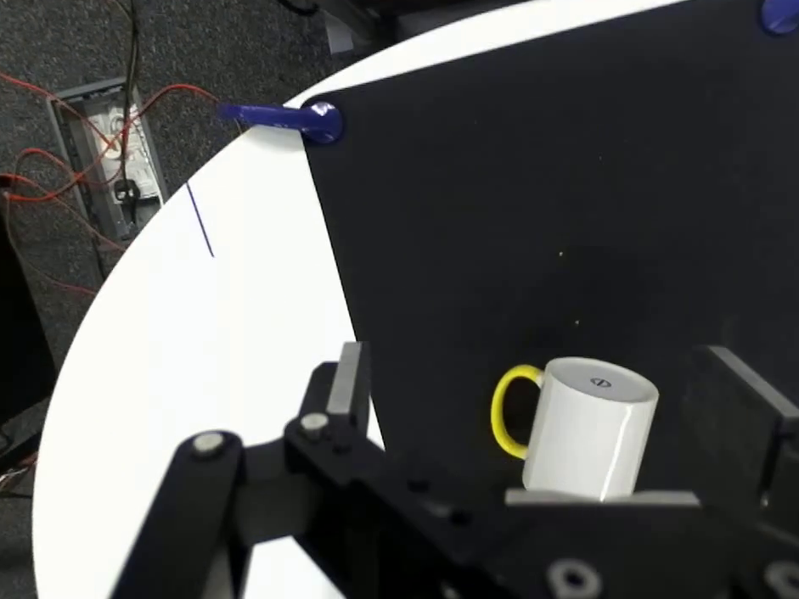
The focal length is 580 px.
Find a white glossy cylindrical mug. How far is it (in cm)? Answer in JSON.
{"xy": [595, 402], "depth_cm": 39.2}
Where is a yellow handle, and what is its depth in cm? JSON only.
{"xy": [524, 371], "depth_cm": 45.5}
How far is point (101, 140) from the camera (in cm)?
125.1
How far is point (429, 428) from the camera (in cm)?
50.2
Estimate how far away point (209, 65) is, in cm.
116.7
